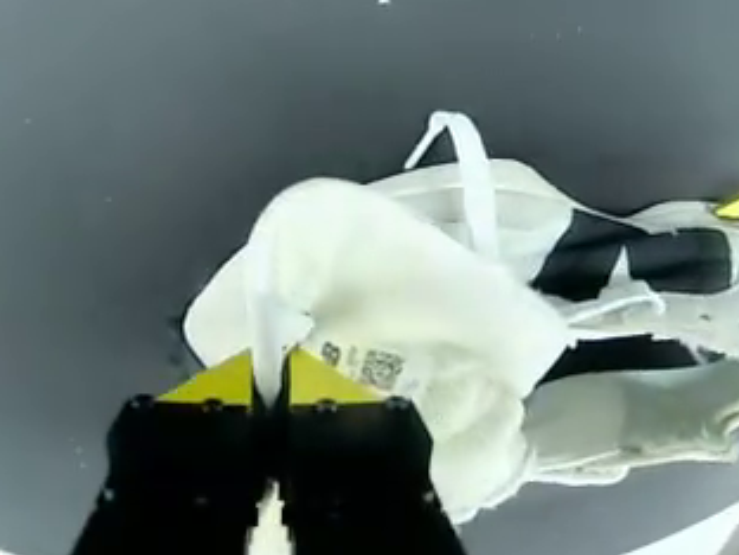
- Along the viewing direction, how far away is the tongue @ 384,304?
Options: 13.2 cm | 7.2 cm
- 13.2 cm
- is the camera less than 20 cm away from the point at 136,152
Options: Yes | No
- Yes
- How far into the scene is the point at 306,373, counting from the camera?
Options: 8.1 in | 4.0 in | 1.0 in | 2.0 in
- 4.0 in
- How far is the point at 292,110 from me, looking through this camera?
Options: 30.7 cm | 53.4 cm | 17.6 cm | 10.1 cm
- 17.6 cm
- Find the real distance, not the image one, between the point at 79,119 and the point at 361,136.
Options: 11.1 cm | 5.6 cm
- 11.1 cm
